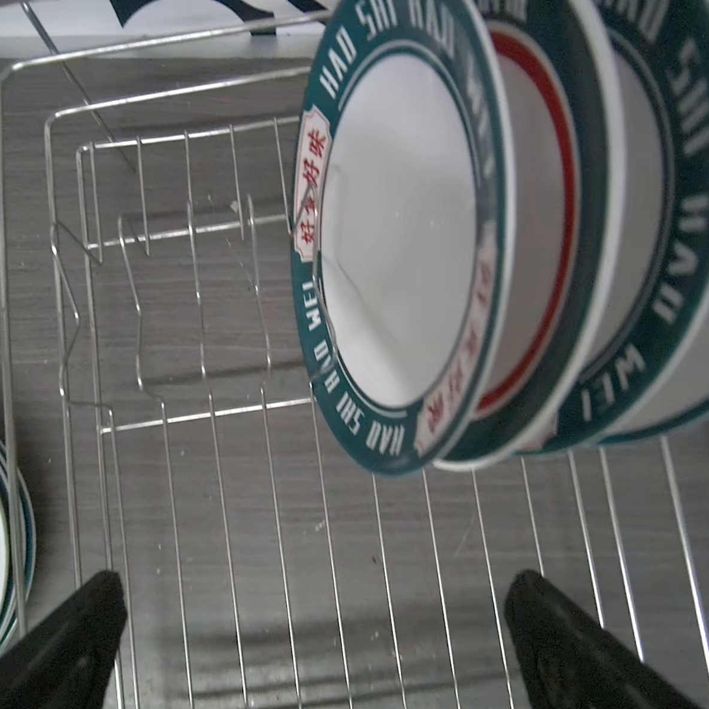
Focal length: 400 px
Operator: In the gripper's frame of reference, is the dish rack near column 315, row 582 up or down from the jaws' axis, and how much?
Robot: 14.6 cm down.
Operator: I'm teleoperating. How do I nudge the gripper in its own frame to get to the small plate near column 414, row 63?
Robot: 3.4 cm right, 11.1 cm up and 9.8 cm forward.
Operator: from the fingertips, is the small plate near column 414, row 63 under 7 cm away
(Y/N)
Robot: N.
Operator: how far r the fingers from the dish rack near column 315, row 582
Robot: 18.2 cm.
